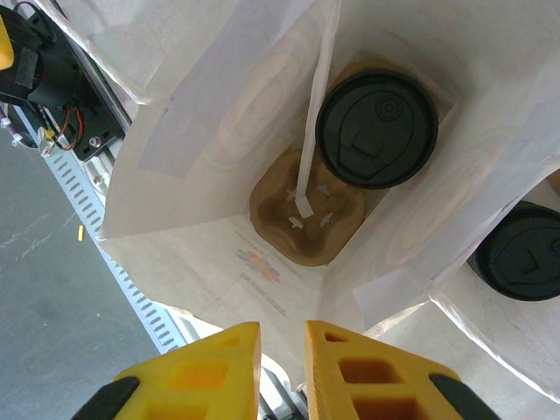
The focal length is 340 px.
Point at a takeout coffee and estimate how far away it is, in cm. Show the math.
Location: (376, 129)
Edge pixels: (365, 188), (389, 68)
Apparent span = √((389 - 365)² + (188 - 68)²) = 122 px
Physical span ≈ 8.6 cm
Distance from the camera = focal length · physical span / apparent span = 340 · 8.6 / 122 = 24.0 cm
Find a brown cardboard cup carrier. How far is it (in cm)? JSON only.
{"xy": [271, 206], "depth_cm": 37.6}
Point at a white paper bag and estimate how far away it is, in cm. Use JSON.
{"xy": [201, 114], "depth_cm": 18.3}
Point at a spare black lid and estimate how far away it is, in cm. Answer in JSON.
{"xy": [516, 254], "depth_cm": 30.3}
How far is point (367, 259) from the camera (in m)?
0.254
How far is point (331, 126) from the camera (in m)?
0.252
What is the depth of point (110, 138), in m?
0.435
